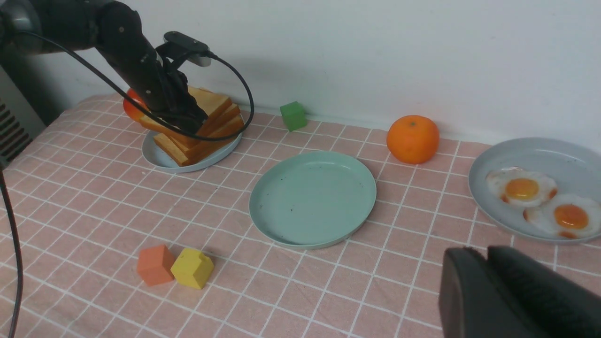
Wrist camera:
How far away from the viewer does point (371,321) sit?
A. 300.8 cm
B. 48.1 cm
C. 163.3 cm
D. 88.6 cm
B
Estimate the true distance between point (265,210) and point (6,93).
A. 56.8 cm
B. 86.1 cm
B
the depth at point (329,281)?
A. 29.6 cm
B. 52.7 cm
B
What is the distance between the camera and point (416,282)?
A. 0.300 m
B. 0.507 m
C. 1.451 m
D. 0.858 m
B
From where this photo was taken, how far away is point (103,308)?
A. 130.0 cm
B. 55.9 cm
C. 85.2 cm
B
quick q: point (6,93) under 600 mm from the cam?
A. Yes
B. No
B
